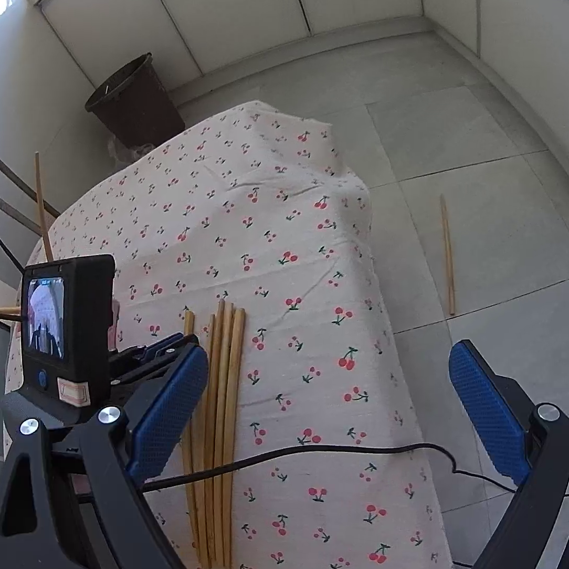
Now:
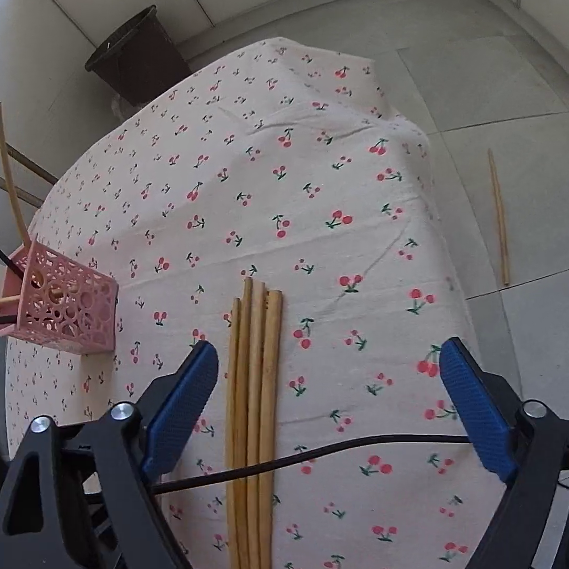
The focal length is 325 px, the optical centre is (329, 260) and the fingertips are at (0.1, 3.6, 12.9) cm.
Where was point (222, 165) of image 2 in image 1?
[204, 214]
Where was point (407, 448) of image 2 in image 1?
[331, 423]
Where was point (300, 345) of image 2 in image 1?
[256, 347]
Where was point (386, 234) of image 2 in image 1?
[320, 269]
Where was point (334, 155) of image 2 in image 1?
[288, 209]
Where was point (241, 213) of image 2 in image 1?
[218, 252]
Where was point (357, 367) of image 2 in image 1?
[296, 363]
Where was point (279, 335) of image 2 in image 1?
[242, 340]
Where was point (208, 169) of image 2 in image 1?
[194, 217]
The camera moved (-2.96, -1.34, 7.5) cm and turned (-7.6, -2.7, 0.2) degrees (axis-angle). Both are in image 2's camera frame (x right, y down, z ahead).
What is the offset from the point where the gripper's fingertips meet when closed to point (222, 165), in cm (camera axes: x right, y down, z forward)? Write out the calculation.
Same point in image 1: (204, 214)
Lens distortion: small
Without the rotation = (204, 214) rotated by (7.6, 2.7, -0.2) degrees = (218, 171)
Disparity in y = 171 − 165 = 6 px, too small to triangulate
Depth by eye ≈ 25.0 cm
Right of the camera ≈ -8.8 cm
Down from the camera ≈ -7.9 cm
Offset = (right, down, depth) − fingertips = (-8.8, -7.9, 25.0) − (0.1, 3.6, 12.9) = (-8.9, -11.5, 12.1) cm
Would closing now pinch that exact spot? no
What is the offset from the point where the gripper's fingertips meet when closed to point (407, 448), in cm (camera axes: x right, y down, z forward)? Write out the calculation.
Same point in image 1: (331, 423)
Lens distortion: too large to triangulate
Depth by eye ≈ 15.0 cm
Right of the camera ≈ 4.2 cm
Down from the camera ≈ 10.2 cm
Offset = (right, down, depth) − fingertips = (4.2, 10.2, 15.0) − (0.1, 3.6, 12.9) = (4.1, 6.6, 2.1) cm
Would closing now pinch that exact spot? no
